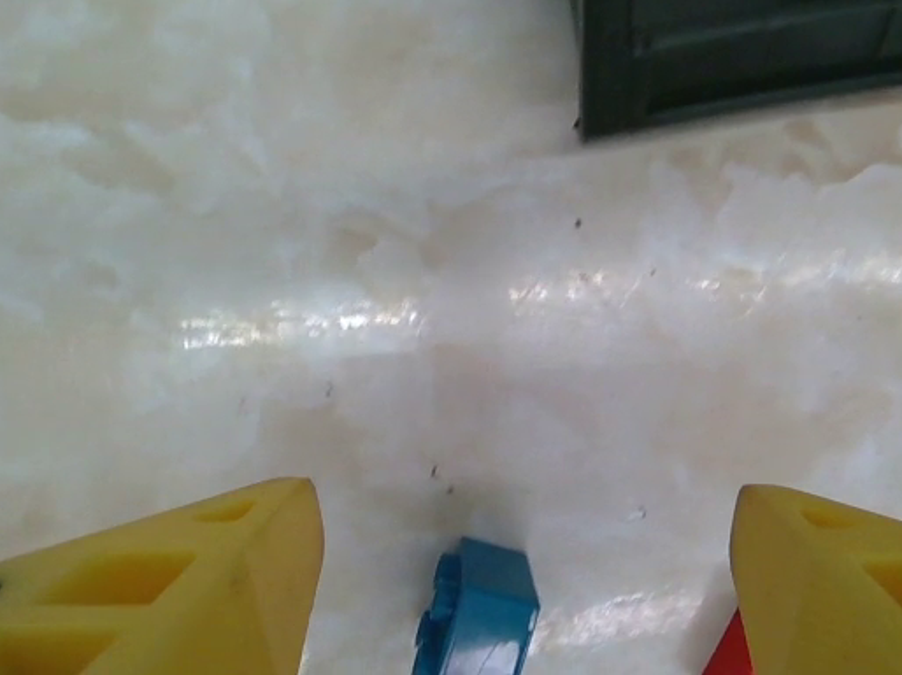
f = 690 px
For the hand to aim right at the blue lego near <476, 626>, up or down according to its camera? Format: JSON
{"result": "down"}
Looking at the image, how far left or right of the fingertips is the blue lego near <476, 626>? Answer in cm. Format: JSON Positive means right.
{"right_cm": -1.2}
